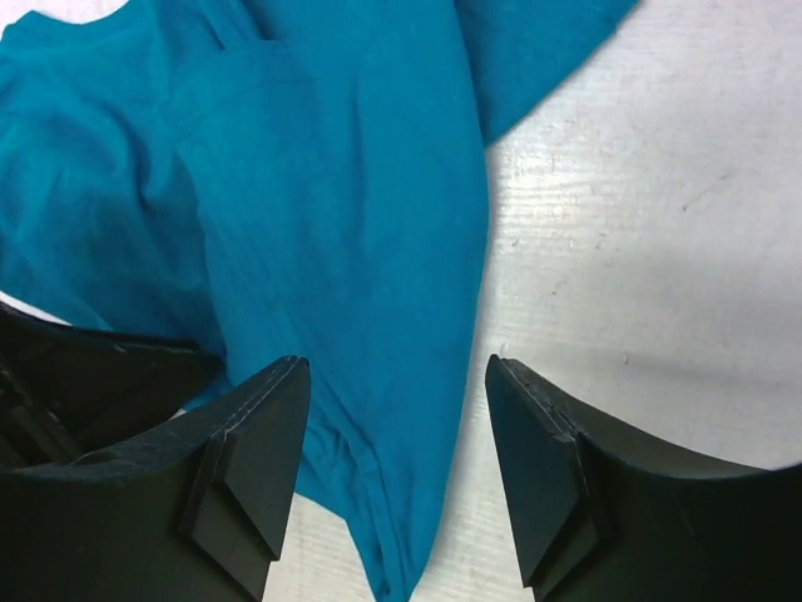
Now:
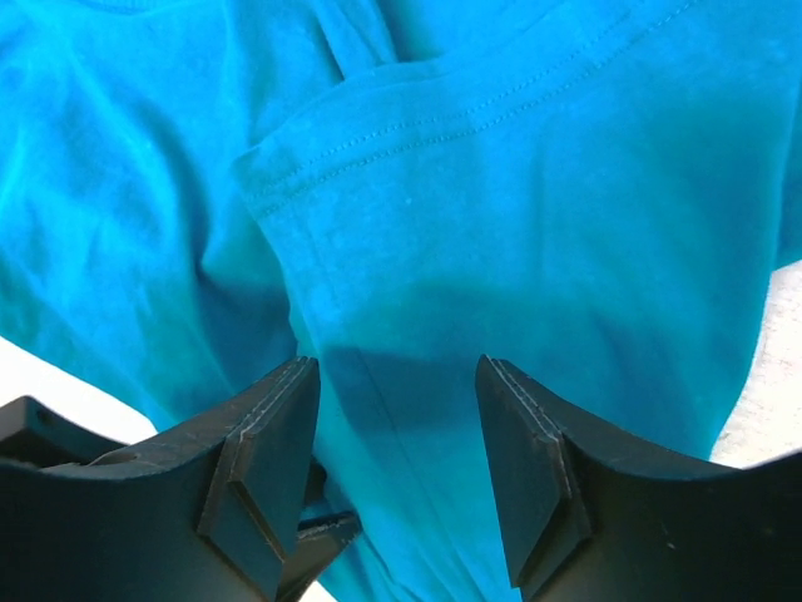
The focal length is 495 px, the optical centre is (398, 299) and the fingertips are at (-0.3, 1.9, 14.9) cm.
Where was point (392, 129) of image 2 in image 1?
[256, 73]
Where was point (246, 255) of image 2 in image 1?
[172, 183]
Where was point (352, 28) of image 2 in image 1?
[228, 20]
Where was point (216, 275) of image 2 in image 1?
[153, 202]
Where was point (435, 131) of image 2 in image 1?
[285, 75]
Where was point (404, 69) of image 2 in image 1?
[264, 43]
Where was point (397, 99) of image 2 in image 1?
[259, 56]
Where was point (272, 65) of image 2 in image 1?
[181, 48]
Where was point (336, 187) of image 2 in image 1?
[223, 113]
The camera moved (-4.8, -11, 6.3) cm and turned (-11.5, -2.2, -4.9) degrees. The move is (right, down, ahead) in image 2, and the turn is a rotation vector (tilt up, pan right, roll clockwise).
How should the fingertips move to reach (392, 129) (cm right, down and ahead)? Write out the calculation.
In image 1: (256, 73)
Lens distortion: small
Corrected for the turn = (256, 73) rotated by (11.5, 2.2, 4.9) degrees = (286, -70)
Shift in y = -70 − 129 = -199 px
Pixels from centre = -70 − 299 = -369 px
Depth = (focal length × move down − pixels from centre × move ahead) ÷ shift = (495 × (-11) − (-369) × 6.3) ÷ (-199) = (-5445 − (-2324.7)) ÷ (-199) = -3120.3 ÷ (-199) = 15.7 cm
Right of the camera = (x − centre x) × depth ÷ focal length = (392 − 398) × 15.7 ÷ 495 = -0.2 cm
Down from the camera = (y − centre y) × depth ÷ focal length = (129 − 299) × 15.7 ÷ 495 = -5.4 cm
From the fingertips = (right, down, depth) − fingertips = (-0.2, -5.4, 15.7) − (-0.3, 1.9, 14.9) = (0.1, -7.3, 0.8) cm
Between the fingers? no
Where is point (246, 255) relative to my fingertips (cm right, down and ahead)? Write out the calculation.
In image 1: (172, 183)
Lens distortion: small
Corrected for the turn = (172, 183) rotated by (11.5, 2.2, 4.9) degrees = (194, 55)
Shift in y = 55 − 255 = -200 px
Pixels from centre = 55 − 299 = -244 px
Depth = (focal length × move down − pixels from centre × move ahead) ÷ shift = (495 × (-11) − (-244) × 6.3) ÷ (-200) = (-5445 − (-1537.2)) ÷ (-200) = -3907.8 ÷ (-200) = 19.5 cm
Right of the camera = (x − centre x) × depth ÷ focal length = (246 − 398) × 19.5 ÷ 495 = -6.0 cm
Down from the camera = (y − centre y) × depth ÷ focal length = (255 − 299) × 19.5 ÷ 495 = -1.7 cm
From the fingertips = (right, down, depth) − fingertips = (-6.0, -1.7, 19.5) − (-0.3, 1.9, 14.9) = (-5.7, -3.6, 4.6) cm
Between the fingers? no
